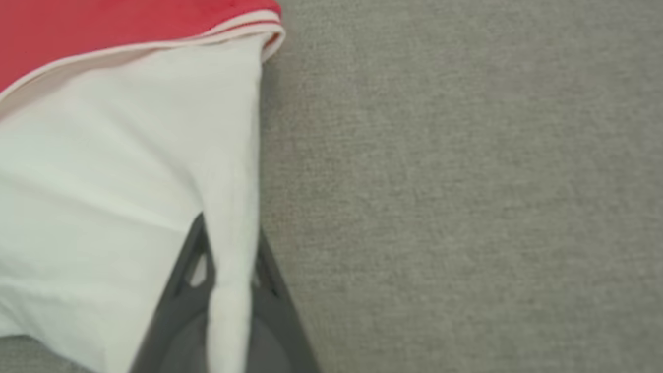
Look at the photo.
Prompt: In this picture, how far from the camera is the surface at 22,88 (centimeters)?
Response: 16.9 centimeters

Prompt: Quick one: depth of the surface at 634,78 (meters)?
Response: 0.202 meters

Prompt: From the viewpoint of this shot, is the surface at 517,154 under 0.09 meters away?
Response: No

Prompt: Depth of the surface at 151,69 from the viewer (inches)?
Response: 6.9 inches

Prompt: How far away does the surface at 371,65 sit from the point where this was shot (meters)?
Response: 0.200 meters

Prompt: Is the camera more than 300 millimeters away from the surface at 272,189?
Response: No

